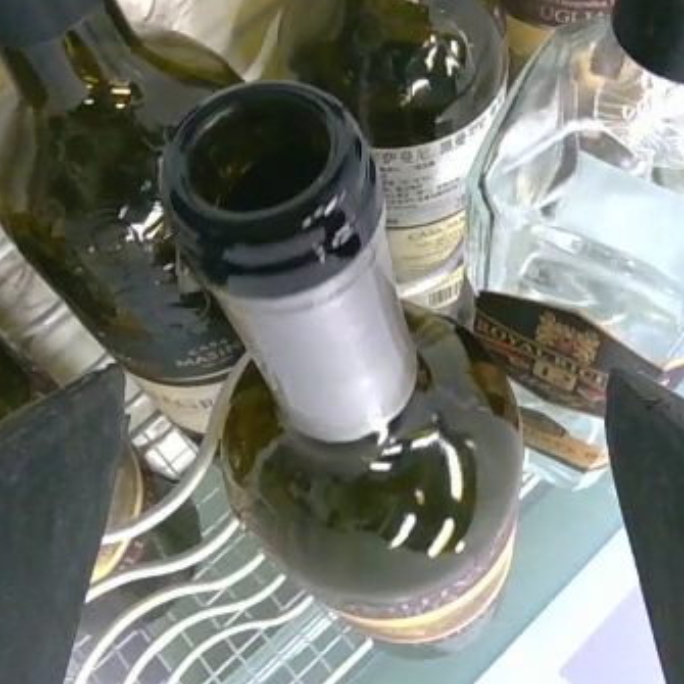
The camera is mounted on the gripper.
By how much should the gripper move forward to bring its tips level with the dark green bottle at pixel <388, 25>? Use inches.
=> 4.7 in
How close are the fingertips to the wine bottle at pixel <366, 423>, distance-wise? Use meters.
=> 0.007 m
